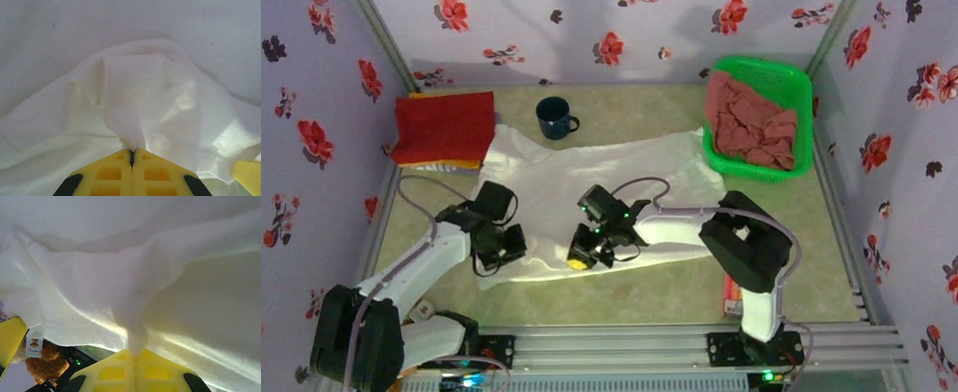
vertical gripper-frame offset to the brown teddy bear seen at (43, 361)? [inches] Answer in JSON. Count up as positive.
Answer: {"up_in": -8.3}
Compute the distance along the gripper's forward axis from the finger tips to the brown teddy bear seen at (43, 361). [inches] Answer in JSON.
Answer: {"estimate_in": 7.3}
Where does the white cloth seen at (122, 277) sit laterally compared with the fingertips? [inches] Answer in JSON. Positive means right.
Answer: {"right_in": -0.3}
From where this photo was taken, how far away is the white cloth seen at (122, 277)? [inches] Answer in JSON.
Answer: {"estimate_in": 3.7}
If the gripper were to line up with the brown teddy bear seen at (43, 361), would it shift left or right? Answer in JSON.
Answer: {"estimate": "left"}
